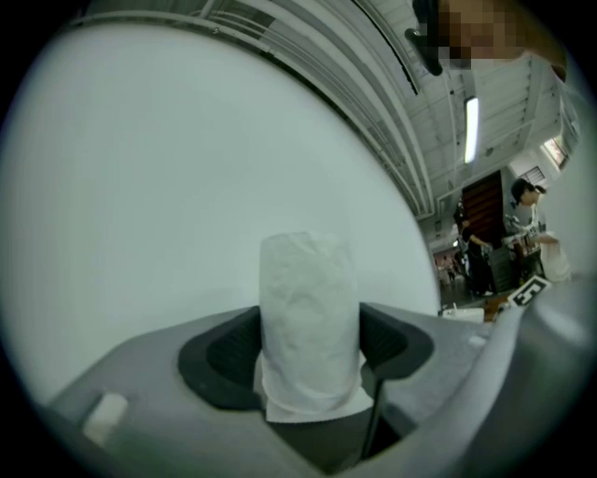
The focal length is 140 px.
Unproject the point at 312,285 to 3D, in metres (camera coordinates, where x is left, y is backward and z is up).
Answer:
(-0.008, -0.095, -0.033)

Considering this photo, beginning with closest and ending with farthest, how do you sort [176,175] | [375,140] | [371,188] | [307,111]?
[176,175] → [307,111] → [371,188] → [375,140]

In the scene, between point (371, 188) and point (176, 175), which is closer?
point (176, 175)

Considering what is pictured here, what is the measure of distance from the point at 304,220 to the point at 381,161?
80.22 inches

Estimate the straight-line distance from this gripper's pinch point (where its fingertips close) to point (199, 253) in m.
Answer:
0.113

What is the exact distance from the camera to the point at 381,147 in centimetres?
130.3

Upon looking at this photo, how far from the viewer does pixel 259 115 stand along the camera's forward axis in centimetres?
24.5

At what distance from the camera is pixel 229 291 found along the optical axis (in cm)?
12.6

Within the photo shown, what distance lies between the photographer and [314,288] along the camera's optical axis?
9.5 centimetres

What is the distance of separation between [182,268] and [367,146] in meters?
1.787

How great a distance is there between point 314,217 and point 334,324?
189mm

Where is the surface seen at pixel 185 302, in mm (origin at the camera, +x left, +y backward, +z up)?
(102, -96, -56)

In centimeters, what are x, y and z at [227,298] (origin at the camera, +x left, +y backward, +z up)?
(7.3, -12.2, -5.9)

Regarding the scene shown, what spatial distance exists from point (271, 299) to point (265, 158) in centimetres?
21.5

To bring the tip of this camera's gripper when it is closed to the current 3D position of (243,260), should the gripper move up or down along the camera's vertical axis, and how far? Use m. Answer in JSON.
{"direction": "up", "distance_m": 0.028}

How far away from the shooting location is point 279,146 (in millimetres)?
250

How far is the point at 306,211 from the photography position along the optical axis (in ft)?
0.797

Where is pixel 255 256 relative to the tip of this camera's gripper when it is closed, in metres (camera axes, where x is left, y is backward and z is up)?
(0.062, -0.047, 0.032)

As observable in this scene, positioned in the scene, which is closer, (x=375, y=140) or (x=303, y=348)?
(x=303, y=348)

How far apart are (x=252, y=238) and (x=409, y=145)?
2116 millimetres

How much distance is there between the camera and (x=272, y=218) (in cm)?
18.9

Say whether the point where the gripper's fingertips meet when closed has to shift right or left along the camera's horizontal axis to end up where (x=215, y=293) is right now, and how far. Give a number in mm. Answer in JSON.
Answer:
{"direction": "left", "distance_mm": 89}

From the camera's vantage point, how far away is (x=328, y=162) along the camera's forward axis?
389mm

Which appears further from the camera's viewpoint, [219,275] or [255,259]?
[255,259]

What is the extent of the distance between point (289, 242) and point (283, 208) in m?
0.119

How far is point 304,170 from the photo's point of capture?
0.281 m

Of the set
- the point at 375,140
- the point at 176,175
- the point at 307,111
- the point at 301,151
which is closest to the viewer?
the point at 176,175
